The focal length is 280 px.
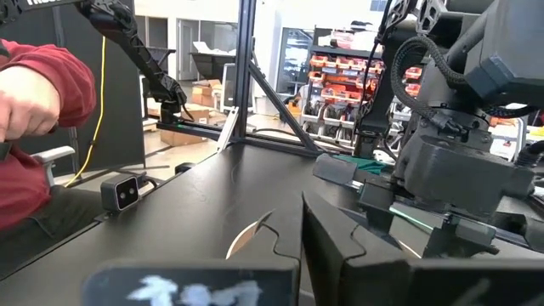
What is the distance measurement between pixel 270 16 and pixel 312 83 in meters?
3.004

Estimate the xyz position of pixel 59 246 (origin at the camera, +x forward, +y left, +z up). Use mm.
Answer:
(332, 263, -114)

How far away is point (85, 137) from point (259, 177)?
85.69 inches

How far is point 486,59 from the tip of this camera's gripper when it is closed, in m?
0.135

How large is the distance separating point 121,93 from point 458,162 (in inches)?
101.69

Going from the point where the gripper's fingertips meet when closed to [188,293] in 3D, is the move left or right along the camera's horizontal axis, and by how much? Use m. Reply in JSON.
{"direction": "left", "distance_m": 0.021}

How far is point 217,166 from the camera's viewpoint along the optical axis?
0.623 m

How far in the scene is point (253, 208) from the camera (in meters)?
0.466

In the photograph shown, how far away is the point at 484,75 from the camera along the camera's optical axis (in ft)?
0.509

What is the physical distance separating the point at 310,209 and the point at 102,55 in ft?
8.496

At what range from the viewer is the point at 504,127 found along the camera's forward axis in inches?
77.54

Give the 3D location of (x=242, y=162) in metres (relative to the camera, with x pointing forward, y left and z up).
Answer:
(0.661, 0.074, -0.022)

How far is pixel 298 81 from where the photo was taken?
477.9cm

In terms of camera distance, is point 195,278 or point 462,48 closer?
point 195,278

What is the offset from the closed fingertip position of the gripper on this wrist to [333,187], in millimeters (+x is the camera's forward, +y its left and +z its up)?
(472, -118, -54)

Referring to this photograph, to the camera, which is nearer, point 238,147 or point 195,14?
point 238,147

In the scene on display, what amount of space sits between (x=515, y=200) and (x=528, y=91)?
62.4 centimetres

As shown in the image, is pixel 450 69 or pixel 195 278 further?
pixel 450 69

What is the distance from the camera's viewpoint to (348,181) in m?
0.231

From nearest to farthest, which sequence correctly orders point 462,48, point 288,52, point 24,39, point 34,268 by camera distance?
point 462,48 < point 34,268 < point 24,39 < point 288,52

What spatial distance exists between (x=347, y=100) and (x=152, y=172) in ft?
5.939

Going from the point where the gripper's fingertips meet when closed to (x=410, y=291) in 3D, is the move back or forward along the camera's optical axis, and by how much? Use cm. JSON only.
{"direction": "back", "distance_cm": 7.4}

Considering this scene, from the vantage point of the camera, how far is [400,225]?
460 millimetres

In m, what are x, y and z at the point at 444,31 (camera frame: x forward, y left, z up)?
(0.222, -0.141, 0.100)

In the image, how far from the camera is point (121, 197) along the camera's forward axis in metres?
0.406

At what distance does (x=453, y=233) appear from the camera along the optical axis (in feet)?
0.694

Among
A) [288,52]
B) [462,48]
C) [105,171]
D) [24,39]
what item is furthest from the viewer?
[288,52]
